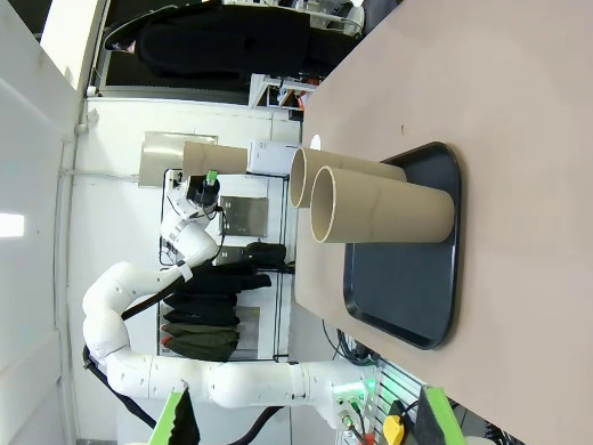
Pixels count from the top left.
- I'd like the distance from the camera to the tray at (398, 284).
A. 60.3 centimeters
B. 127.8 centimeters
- A.
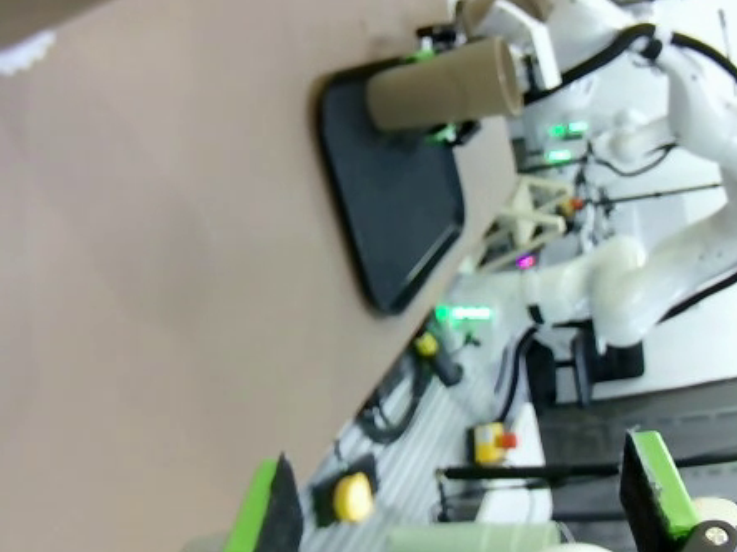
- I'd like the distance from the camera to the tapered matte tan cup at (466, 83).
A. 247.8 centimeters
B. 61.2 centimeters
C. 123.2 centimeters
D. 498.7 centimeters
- B.
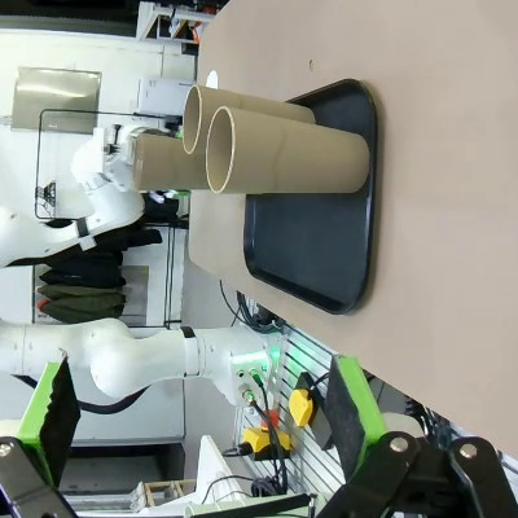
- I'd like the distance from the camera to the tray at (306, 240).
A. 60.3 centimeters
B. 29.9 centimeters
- A.
